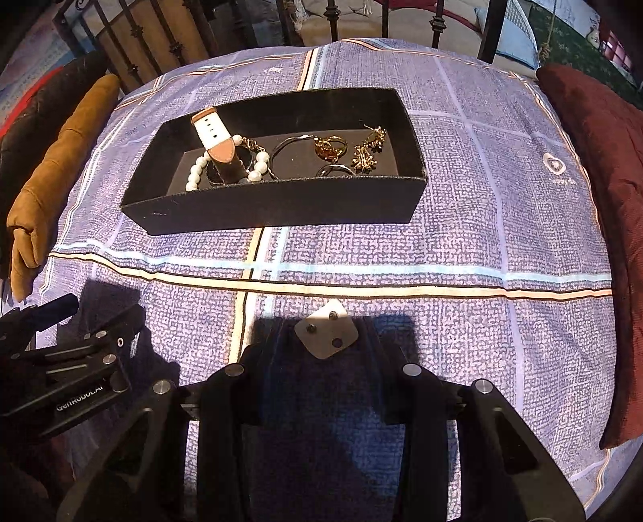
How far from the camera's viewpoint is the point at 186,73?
0.899ft

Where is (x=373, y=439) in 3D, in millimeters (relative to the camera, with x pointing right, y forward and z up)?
(26, 97, -89)

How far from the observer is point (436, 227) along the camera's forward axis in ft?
0.463

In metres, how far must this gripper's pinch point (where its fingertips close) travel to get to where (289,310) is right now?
0.020

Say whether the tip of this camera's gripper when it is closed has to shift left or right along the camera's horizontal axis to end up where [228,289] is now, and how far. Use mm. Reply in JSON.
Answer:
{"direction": "left", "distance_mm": 56}

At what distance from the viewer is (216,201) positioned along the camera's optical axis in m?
0.130

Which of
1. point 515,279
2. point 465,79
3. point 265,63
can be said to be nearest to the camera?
point 515,279

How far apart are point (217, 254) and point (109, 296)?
0.105m

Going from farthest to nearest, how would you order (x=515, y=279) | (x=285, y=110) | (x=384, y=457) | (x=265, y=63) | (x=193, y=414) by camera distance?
(x=265, y=63) → (x=285, y=110) → (x=515, y=279) → (x=384, y=457) → (x=193, y=414)

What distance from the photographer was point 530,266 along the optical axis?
123mm

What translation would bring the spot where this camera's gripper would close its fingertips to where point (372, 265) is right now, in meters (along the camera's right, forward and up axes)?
(0.028, 0.008, 0.033)

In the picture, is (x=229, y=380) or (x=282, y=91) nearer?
(x=229, y=380)

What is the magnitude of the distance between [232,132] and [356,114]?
4.13 inches

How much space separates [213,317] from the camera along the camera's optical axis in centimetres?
13.4

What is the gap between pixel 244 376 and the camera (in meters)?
0.076

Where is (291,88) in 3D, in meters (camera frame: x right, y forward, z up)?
(-0.030, 0.218, 0.183)

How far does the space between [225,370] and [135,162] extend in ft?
0.825

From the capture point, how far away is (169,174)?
18.2 centimetres

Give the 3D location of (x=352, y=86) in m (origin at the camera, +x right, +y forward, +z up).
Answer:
(0.033, 0.209, 0.179)

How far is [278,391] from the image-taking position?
0.114m

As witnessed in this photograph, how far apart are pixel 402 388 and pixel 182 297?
0.137 m

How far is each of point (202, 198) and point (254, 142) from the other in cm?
8.2

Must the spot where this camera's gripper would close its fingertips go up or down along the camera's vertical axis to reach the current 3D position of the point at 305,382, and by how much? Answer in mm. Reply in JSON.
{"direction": "down", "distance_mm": 26}

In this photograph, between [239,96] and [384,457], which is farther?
[239,96]

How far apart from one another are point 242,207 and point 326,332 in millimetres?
84

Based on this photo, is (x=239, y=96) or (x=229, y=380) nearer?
(x=229, y=380)

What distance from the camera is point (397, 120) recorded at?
14.8 cm
